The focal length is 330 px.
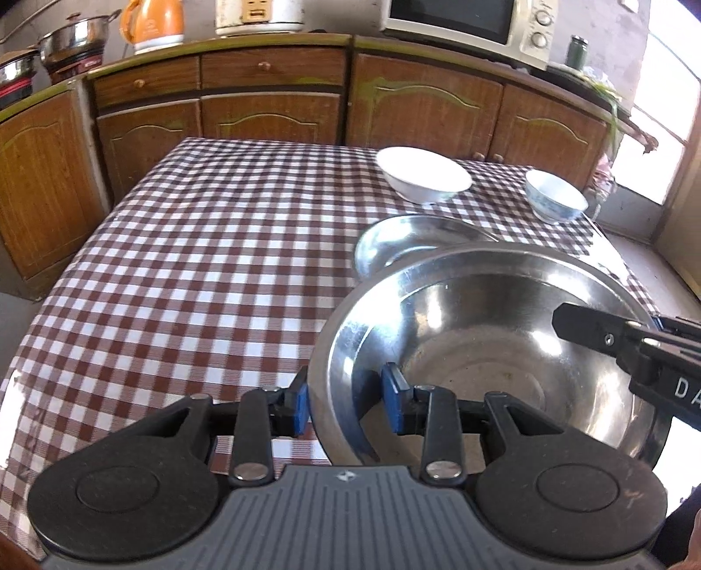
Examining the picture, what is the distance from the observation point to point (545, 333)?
16.1 cm

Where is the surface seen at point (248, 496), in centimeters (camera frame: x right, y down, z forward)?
(-1.9, 3.7, 5.1)

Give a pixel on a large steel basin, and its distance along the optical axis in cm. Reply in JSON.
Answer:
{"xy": [482, 351], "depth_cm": 17.2}

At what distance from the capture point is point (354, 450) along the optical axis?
110mm

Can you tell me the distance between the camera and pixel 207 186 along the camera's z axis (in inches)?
18.66

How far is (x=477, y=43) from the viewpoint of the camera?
610 mm

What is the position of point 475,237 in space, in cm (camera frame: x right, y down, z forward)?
(16.6, -7.8, 39.5)

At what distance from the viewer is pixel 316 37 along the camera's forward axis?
0.59 meters

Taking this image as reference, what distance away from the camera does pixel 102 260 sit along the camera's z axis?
12.84 inches

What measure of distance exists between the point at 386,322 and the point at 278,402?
0.08m

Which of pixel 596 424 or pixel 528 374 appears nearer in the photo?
pixel 596 424

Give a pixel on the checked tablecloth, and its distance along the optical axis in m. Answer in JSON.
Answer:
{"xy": [197, 263], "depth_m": 0.348}

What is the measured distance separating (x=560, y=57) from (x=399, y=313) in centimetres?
136.2

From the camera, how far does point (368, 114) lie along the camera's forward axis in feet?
2.37

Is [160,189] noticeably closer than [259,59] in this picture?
Yes

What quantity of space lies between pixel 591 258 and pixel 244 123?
852 millimetres

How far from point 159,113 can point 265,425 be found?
3.134 feet

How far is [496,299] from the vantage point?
17.3 centimetres

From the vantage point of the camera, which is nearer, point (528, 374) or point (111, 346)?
point (528, 374)
